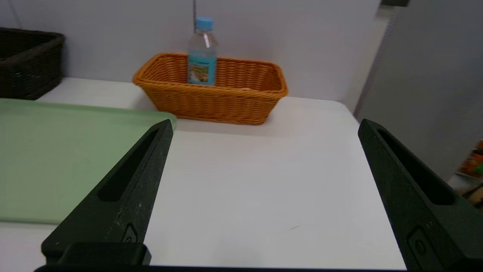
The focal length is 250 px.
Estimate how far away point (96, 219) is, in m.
0.066
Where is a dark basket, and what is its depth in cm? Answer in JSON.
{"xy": [19, 40], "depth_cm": 55.6}
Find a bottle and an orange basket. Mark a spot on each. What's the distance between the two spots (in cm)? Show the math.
Bottle: pixel (202, 45), depth ≈ 47.9 cm
Orange basket: pixel (239, 101), depth ≈ 46.0 cm
Difference in the image plane ≈ 13.4 cm
Depth difference = 47.9 - 46.0 = 1.9 cm
Total distance = sqrt(difference in the image plane^2 + depth difference^2) = sqrt(13.4^2 + 1.9^2) = 13.5 cm
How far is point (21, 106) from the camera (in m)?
0.478
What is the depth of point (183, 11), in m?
0.543
